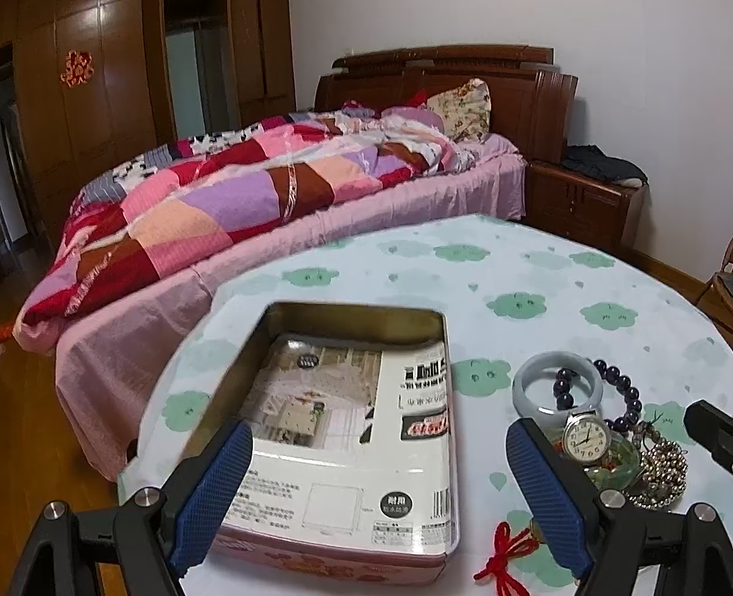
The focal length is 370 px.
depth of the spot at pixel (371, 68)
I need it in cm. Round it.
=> Close to 224 centimetres.
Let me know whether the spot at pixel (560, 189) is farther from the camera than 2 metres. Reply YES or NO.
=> NO
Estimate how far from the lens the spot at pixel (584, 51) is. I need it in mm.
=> Around 1282 millimetres.
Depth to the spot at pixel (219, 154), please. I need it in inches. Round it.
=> Depth: 44 inches.
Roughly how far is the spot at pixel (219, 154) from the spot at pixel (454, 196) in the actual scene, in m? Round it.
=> Around 0.84 metres, point to point.
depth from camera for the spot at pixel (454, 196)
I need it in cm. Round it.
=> Roughly 126 centimetres.
